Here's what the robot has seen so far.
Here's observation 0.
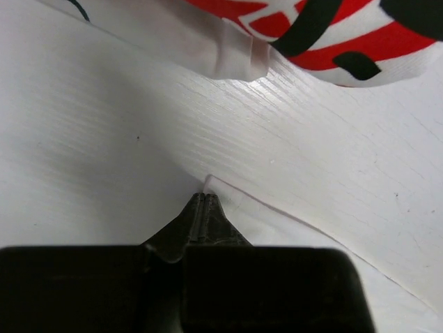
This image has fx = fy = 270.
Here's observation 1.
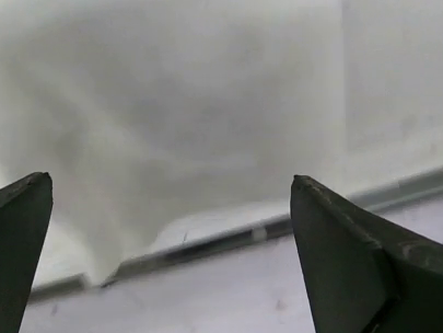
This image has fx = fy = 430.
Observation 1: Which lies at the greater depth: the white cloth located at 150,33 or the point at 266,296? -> the point at 266,296
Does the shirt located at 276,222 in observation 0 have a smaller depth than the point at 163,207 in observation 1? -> yes
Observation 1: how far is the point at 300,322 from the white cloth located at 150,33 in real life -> 25.5 centimetres
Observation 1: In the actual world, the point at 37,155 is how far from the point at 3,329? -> 8.7 centimetres
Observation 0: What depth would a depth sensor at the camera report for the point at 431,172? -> 17.1 centimetres
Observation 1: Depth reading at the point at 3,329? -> 11.1 centimetres
